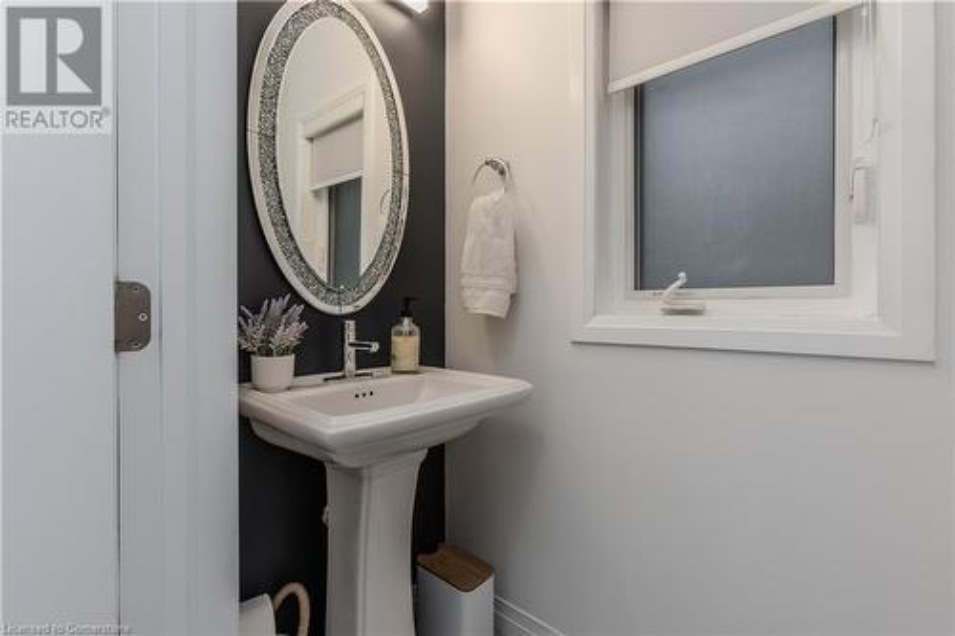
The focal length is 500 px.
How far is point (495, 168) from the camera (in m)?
1.533
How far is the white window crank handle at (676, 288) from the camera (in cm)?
125.5
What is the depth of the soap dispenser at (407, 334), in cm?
151.0
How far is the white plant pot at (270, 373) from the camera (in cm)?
119.6
